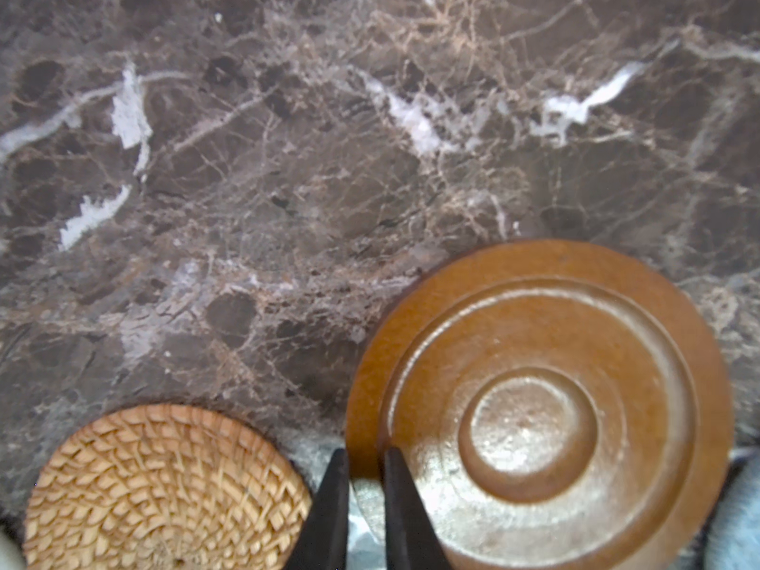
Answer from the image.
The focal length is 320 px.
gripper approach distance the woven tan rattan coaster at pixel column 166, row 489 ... 0.2 inches.
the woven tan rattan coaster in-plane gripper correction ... Left by 2.6 inches, down by 0.6 inches.
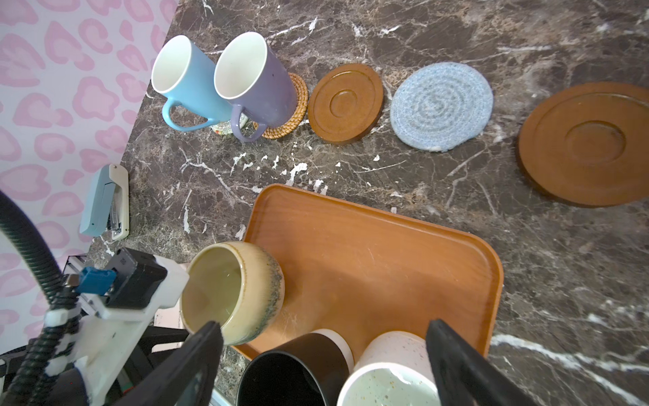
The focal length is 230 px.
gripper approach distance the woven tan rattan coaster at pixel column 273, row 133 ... 12.2 inches.
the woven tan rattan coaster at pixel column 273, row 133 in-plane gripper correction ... Left by 2.9 inches, up by 0.7 inches.
